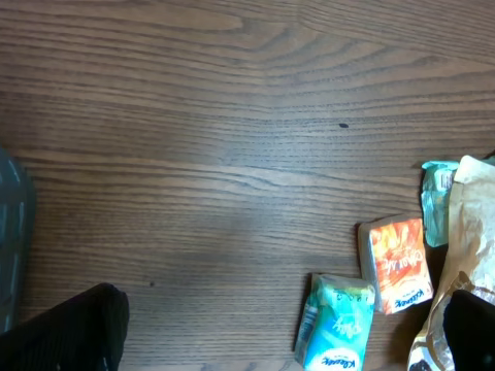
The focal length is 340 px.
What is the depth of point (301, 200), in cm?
28.6
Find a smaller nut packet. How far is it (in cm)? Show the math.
Location: (391, 246)
Opposite edges: (387, 219), (401, 309)
Apparent size = sqrt((401 - 387)**2 + (309 - 219)**2) = 91 px
True size ~ 7.7 cm
Depth = focal length * true size / apparent size = 340 * 7.7 / 91 = 28.8 cm
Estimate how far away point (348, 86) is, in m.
0.295
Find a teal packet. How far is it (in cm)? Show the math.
Location: (338, 310)
Opposite edges: (302, 318), (368, 332)
Apparent size = sqrt((368 - 302)**2 + (332 - 318)**2) = 67 px
True size ~ 5.4 cm
Depth = focal length * true size / apparent size = 340 * 5.4 / 67 = 27.4 cm
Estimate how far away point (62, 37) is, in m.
0.242
